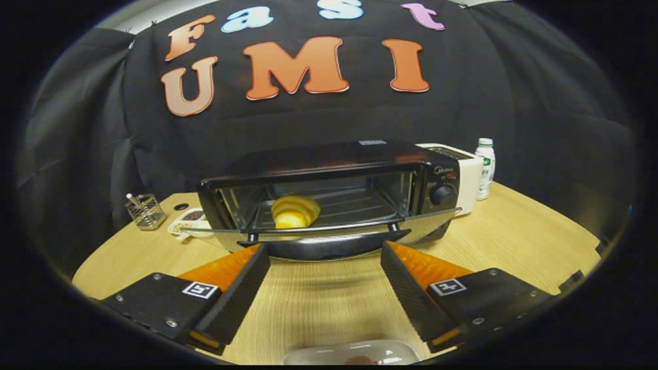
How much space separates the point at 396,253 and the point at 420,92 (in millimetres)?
775

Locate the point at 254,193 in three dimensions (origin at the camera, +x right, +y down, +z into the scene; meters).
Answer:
(-0.145, 0.020, 0.401)

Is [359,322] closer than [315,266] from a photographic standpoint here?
Yes

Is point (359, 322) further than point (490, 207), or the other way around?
point (490, 207)

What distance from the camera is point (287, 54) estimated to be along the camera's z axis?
2.013ft

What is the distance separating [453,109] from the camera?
2.327 ft

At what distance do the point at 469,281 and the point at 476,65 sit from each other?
40.04 inches

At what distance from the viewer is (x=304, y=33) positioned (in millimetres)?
577

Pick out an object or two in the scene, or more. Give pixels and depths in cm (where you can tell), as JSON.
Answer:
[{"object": "clear square holder", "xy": [145, 211]}, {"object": "pale shallow tray", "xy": [352, 353]}, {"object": "food", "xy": [295, 211], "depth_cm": 31.6}, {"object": "wooden tabletop", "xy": [522, 237]}, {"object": "round knob", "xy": [442, 194], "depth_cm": 26.6}, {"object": "toaster oven", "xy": [332, 191]}]

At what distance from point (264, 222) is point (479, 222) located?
0.44 meters

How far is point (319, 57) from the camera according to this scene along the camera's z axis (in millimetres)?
625

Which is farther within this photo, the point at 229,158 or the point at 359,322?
the point at 229,158

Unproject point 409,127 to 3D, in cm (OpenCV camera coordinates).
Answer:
(30.6, -24.6, 74.2)

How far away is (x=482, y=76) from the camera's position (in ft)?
2.07

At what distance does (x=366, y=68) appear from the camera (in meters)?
0.65

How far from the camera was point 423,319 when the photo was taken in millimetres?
71

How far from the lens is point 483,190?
469 mm

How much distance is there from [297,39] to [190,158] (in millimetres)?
696
